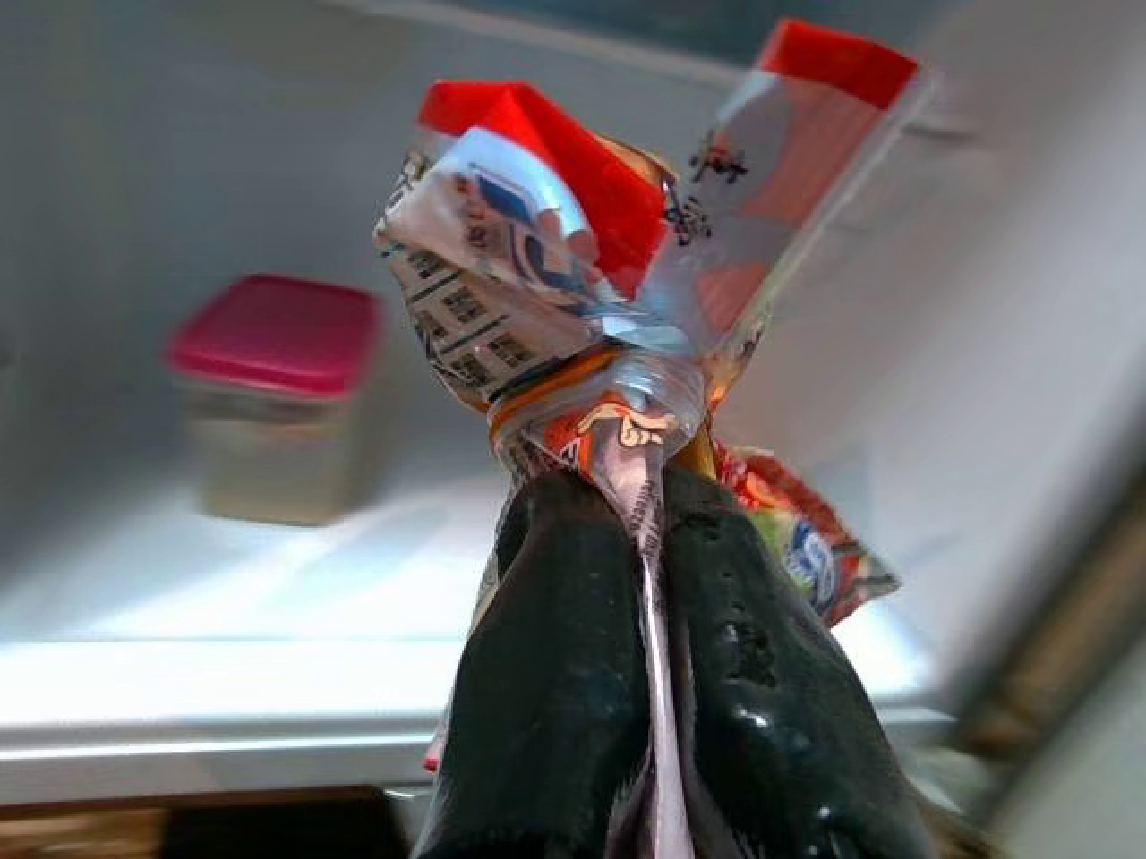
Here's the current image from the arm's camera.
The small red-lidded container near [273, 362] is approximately 5.8cm in width.
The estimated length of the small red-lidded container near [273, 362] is 9.6cm.
